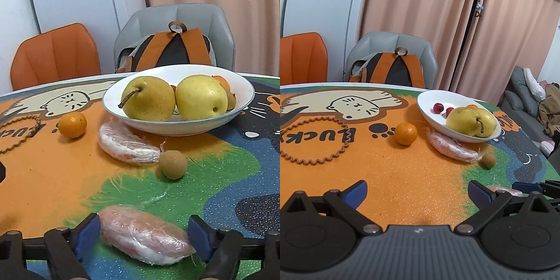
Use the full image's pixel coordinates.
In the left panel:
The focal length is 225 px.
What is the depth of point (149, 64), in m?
0.693
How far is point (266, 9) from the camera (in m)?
1.033
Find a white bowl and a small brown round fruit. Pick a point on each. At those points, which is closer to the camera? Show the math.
White bowl: at (194, 127), depth ≈ 22.7 cm
Small brown round fruit: at (173, 165), depth ≈ 20.6 cm
Comparison: 20.6 < 22.7
Closer: small brown round fruit
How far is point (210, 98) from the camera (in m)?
0.225
